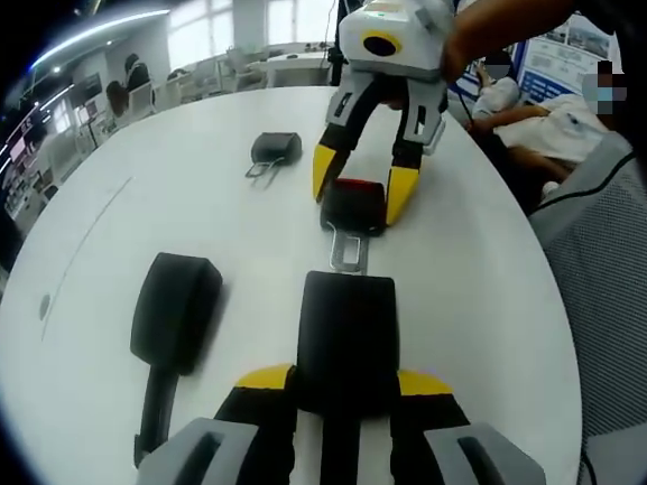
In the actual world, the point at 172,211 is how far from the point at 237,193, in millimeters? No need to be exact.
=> Just about 76 mm.
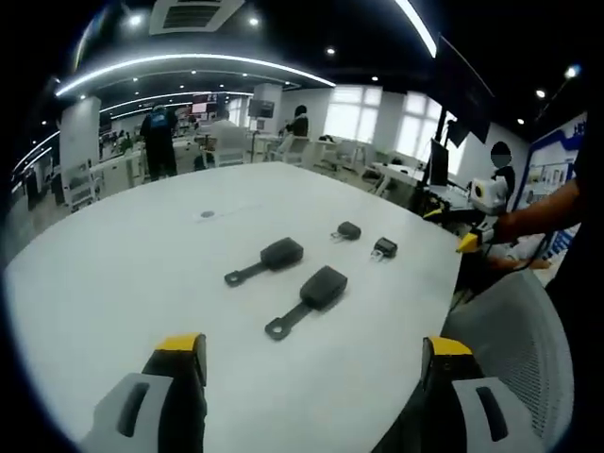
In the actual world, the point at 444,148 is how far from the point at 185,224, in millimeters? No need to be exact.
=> Just about 1161 mm.
